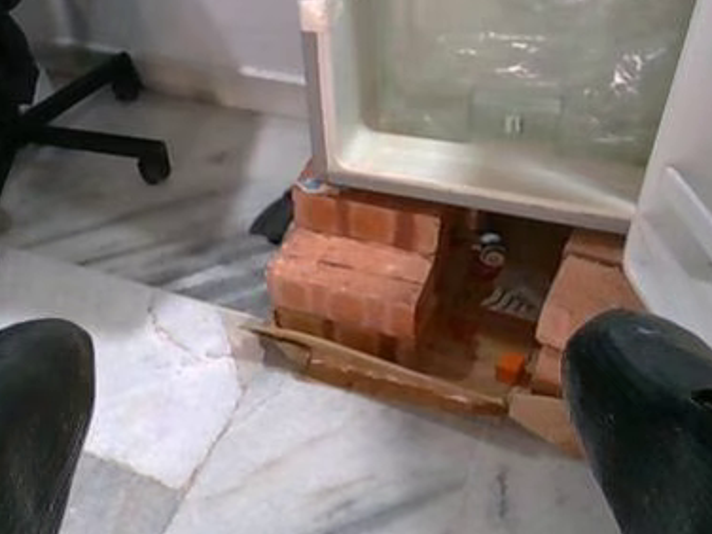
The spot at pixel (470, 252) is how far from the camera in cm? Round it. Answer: 111 cm
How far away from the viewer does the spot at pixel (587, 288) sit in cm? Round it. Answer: 85 cm
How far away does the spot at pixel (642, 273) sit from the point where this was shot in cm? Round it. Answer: 70 cm
